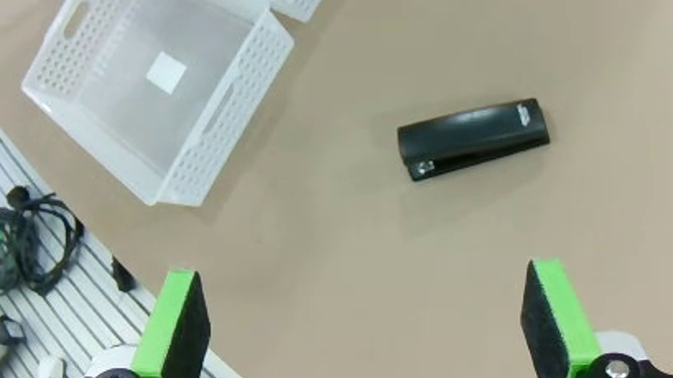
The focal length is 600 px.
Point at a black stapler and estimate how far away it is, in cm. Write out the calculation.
Position in the image: (438, 147)
Edge pixels: (403, 155), (542, 116)
Apparent size = √((542 − 403)² + (155 − 116)²) = 144 px
True size ≈ 11.2 cm
Distance = focal length × true size ÷ apparent size = 600 × 11.2 ÷ 144 = 46.7 cm
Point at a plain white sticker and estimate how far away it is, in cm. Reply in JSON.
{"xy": [167, 69], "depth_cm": 65.1}
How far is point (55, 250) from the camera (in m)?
0.825
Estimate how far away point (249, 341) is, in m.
0.510
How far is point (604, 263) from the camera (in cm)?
41.8
